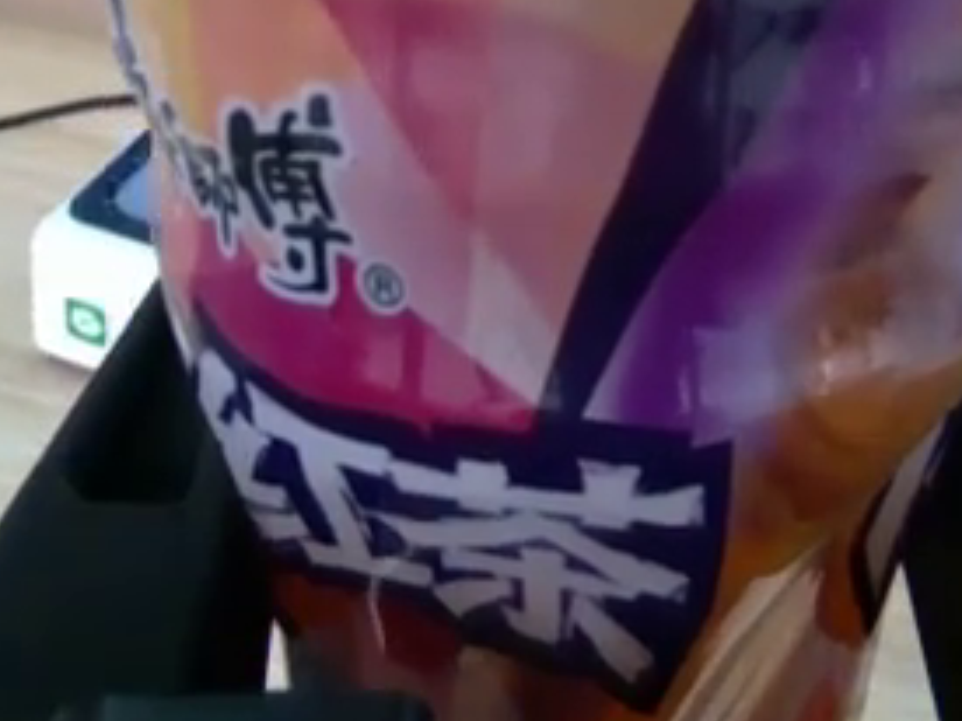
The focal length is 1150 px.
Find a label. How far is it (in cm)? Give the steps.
Pixel: (540, 530)
Endpoints: (227, 464), (716, 585)
Apparent size = √((716 − 227)² + (585 − 464)²) = 504 px
Actual size ≈ 3.4 cm
Distance = focal length × actual size ÷ apparent size = 1150 × 3.4 ÷ 504 = 7.8 cm
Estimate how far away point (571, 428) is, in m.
0.067
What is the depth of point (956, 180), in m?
0.065
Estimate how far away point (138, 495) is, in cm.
8.2
